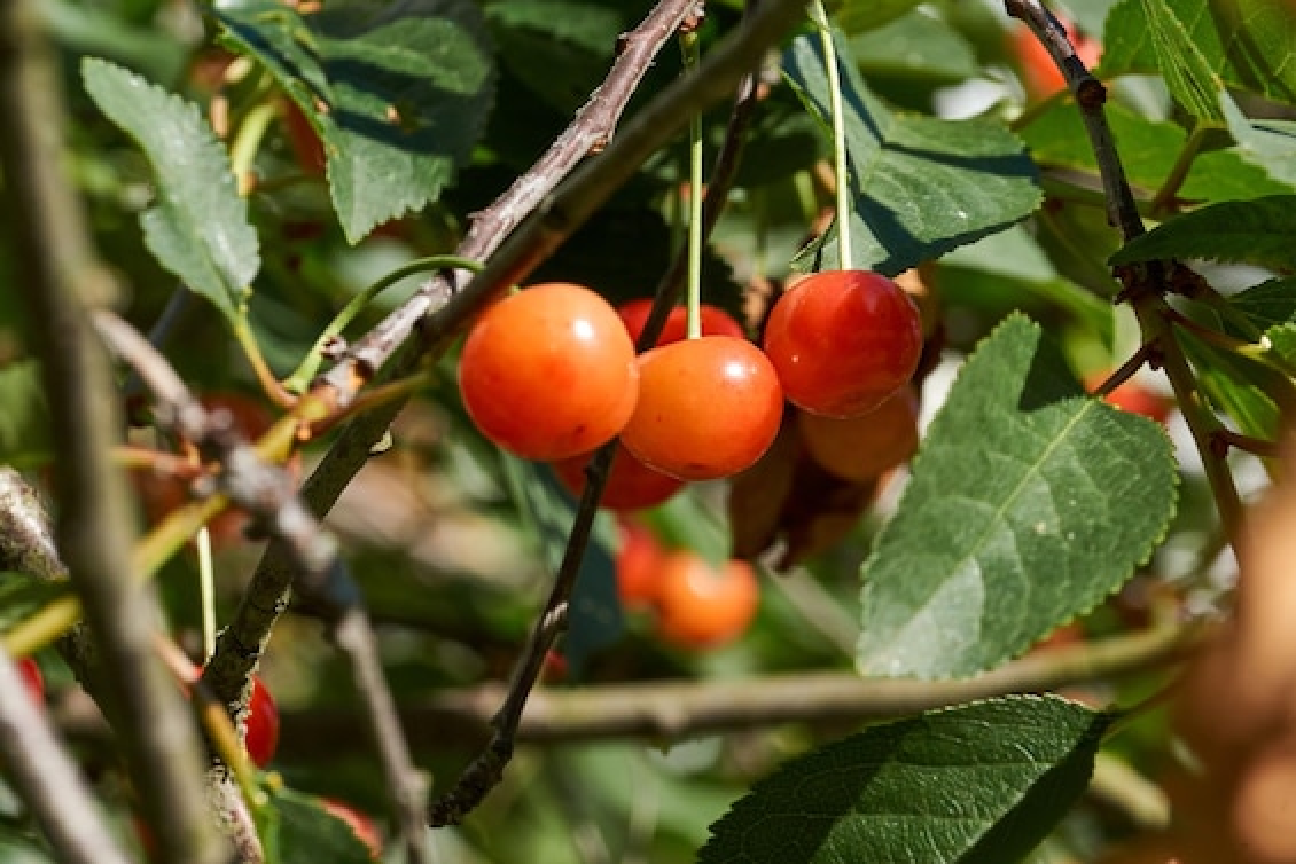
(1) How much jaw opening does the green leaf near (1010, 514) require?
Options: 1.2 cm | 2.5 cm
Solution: 2.5 cm
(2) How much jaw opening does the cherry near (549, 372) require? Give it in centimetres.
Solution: 1.6 cm.
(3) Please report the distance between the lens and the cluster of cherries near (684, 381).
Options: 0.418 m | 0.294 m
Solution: 0.294 m
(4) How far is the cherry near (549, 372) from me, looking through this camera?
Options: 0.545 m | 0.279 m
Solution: 0.279 m
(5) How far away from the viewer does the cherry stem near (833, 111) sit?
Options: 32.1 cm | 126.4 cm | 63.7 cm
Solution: 32.1 cm
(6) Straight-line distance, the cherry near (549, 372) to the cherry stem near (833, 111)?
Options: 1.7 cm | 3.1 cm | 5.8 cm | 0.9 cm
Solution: 5.8 cm
